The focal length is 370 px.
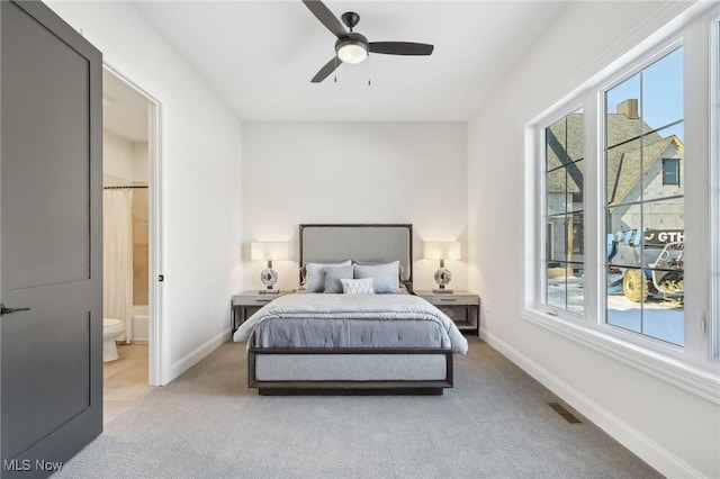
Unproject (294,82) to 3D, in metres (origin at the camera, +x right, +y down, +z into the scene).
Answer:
(-0.71, -1.70, 3.99)

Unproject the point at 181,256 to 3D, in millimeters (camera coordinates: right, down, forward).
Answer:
(-1673, 164, 3447)

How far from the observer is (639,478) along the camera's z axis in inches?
73.0

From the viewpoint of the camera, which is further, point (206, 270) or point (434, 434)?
point (206, 270)

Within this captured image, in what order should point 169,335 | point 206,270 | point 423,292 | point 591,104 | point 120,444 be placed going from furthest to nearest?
point 423,292 > point 206,270 > point 169,335 > point 591,104 > point 120,444

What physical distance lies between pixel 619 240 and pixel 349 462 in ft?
7.11

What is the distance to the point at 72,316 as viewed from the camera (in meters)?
2.03

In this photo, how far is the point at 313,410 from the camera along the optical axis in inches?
104

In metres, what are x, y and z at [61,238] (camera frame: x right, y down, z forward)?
(-1.59, 0.00, 1.96)

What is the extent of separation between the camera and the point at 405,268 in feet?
17.0

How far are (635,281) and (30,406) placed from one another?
11.0 ft

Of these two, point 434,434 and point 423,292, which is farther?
point 423,292

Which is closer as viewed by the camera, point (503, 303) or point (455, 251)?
point (503, 303)

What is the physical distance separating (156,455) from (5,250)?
133cm

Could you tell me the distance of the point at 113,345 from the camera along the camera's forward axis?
3.88m

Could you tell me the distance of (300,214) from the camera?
531 centimetres

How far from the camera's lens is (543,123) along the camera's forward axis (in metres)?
3.33

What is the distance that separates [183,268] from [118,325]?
1178mm

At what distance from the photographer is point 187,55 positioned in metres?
3.42

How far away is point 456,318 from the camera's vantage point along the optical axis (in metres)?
5.08

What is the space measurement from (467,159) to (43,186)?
4727mm

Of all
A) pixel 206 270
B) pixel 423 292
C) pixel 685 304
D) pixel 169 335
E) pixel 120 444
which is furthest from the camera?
pixel 423 292

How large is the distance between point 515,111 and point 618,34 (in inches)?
57.2
